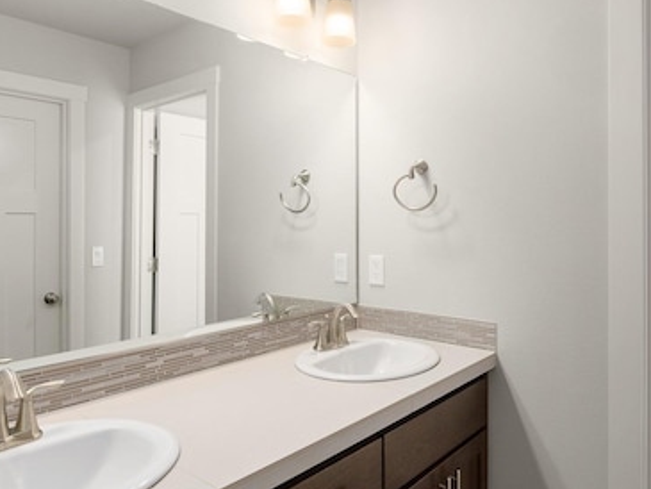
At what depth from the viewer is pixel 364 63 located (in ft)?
6.60

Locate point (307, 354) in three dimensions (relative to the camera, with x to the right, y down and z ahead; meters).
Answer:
(-0.06, 0.36, 1.70)

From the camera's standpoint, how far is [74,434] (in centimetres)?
105

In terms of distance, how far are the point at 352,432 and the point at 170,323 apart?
0.66 meters

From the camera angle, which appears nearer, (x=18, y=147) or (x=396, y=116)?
(x=18, y=147)

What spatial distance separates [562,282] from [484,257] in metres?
0.26

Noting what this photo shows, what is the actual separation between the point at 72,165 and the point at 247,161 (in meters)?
0.60

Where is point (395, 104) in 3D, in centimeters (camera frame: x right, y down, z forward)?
(27, -53, 193)

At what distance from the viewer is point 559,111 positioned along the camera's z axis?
154cm

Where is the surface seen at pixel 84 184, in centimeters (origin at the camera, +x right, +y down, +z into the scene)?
(-61, -15, 132)

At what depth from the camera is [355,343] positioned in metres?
1.83

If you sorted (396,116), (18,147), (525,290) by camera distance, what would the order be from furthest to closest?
(396,116) → (525,290) → (18,147)

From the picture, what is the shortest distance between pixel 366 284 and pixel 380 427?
869 mm

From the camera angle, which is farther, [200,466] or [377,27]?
[377,27]

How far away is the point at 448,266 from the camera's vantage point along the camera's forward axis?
1.81m

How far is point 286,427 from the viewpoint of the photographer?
1.12m

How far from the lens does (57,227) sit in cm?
128

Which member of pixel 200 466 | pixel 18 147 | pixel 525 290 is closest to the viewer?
pixel 200 466

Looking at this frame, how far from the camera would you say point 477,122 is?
1.72 metres

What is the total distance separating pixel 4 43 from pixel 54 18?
0.14 metres

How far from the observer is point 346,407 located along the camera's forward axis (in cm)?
123

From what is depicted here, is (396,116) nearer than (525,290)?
No

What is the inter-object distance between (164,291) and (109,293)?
0.18m
